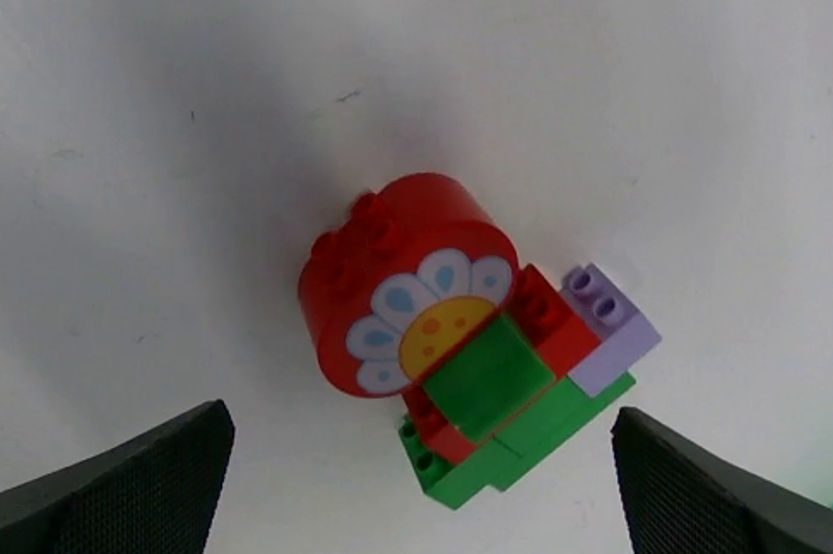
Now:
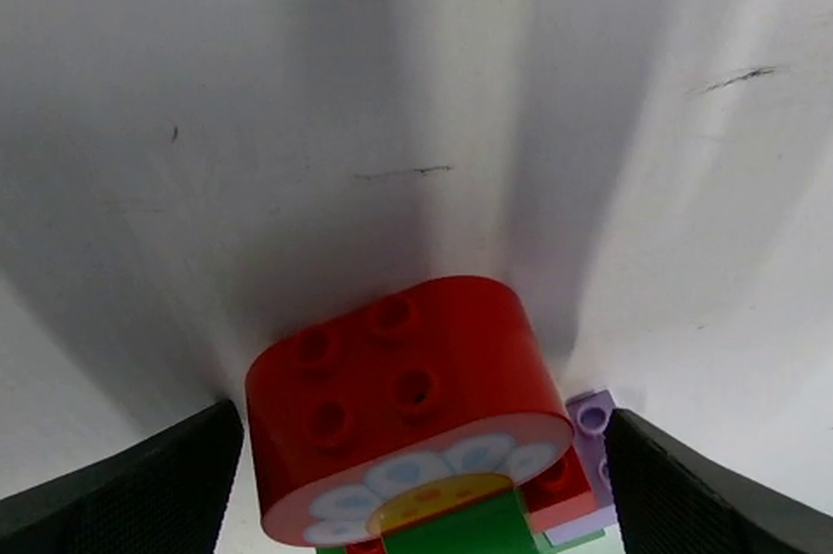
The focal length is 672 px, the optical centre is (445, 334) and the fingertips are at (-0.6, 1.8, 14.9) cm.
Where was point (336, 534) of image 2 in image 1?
[382, 380]
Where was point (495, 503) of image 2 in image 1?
[489, 328]
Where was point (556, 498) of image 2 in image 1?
[552, 329]
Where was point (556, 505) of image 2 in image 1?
[556, 335]
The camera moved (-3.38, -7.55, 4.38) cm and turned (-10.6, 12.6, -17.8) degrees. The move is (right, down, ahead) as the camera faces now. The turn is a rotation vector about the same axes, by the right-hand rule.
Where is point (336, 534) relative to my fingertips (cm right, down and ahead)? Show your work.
Match in image 1: (382, 380)
Lens distortion: small
With the camera's turn undone = (382, 380) rotated by (10.6, -12.6, 17.8) degrees = (236, 209)
Parallax in y = 209 − 534 = -325 px
Pixels from centre = 209 − 334 = -125 px
Depth = (focal length × move down − pixels from centre × move ahead) / parallax = (672 × (-7.55) − (-125) × 4.38) / (-325) = (-5073.6 − (-547.5)) / (-325) = -4526.1 / (-325) = 13.9 cm
Right of the camera = (x − centre x) × depth / focal length = (336 − 445) × 13.9 / 672 = -2.3 cm
Down from the camera = (y − centre y) × depth / focal length = (534 − 334) × 13.9 / 672 = 4.1 cm
Offset = (right, down, depth) − fingertips = (-2.3, 4.1, 13.9) − (-0.6, 1.8, 14.9) = (-1.7, 2.3, -1.0) cm
Between the fingers? maybe
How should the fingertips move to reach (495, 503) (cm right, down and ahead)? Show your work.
Match in image 1: (489, 328)
Lens distortion: small
With the camera's turn undone = (489, 328) rotated by (10.6, -12.6, 17.8) degrees = (361, 194)
Parallax in y = 194 − 503 = -309 px
Pixels from centre = 194 − 334 = -140 px
Depth = (focal length × move down − pixels from centre × move ahead) / parallax = (672 × (-7.55) − (-140) × 4.38) / (-309) = (-5073.6 − (-613.2)) / (-309) = -4460.4 / (-309) = 14.4 cm
Right of the camera = (x − centre x) × depth / focal length = (495 − 445) × 14.4 / 672 = 1.1 cm
Down from the camera = (y − centre y) × depth / focal length = (503 − 334) × 14.4 / 672 = 3.6 cm
Offset = (right, down, depth) − fingertips = (1.1, 3.6, 14.4) − (-0.6, 1.8, 14.9) = (1.7, 1.8, -0.5) cm
Between the fingers? yes
